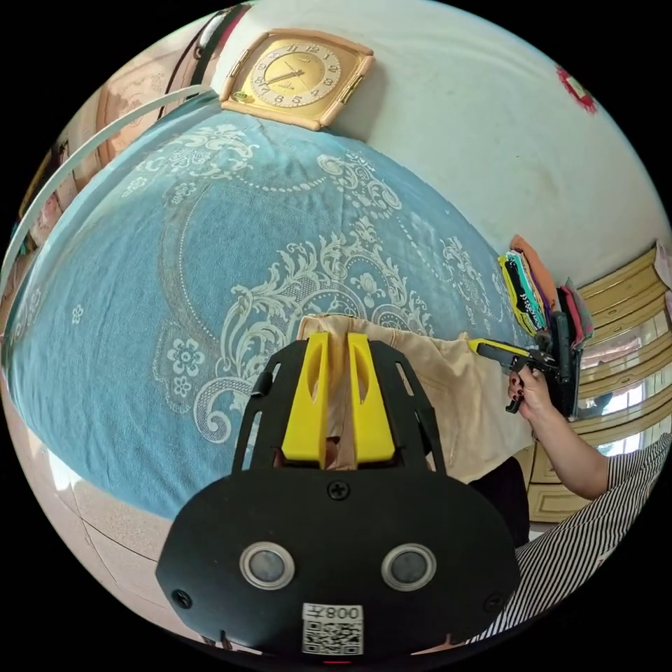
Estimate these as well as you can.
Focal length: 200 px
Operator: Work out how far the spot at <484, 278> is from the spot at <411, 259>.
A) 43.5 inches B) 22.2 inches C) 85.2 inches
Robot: B) 22.2 inches
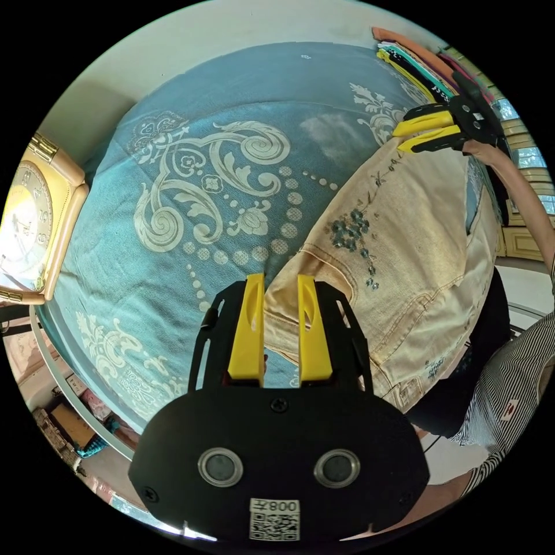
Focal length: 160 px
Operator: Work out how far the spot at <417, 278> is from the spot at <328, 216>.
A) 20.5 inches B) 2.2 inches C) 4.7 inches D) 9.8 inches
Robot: D) 9.8 inches
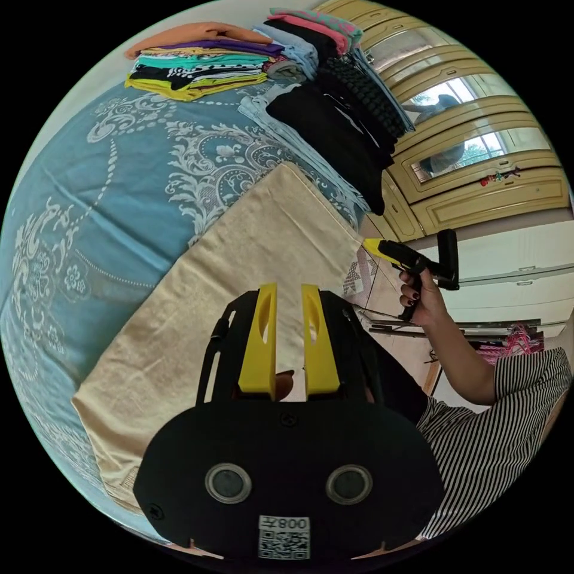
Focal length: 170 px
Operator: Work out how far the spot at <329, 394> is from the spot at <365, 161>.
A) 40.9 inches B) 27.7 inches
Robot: B) 27.7 inches
